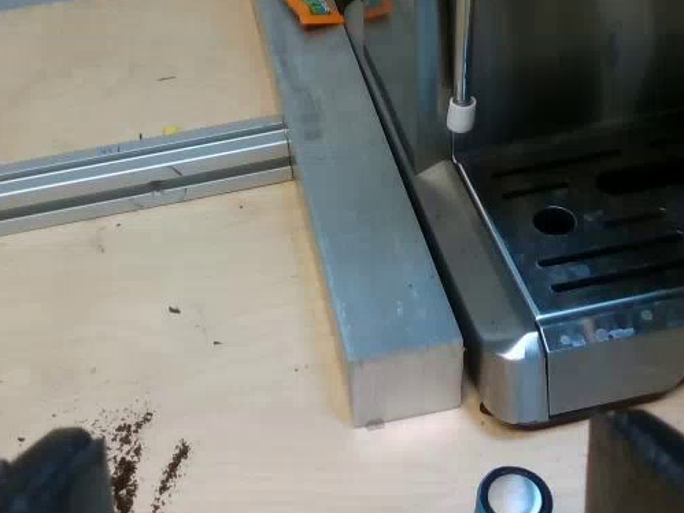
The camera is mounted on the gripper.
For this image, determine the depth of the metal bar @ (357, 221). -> Around 40.6 cm
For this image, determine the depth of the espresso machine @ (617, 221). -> Around 38.6 cm
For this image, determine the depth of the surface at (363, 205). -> Around 41.4 cm
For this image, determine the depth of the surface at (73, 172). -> Around 49.6 cm
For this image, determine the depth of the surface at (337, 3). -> Around 55.4 cm
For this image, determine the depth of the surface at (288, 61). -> Around 51.3 cm
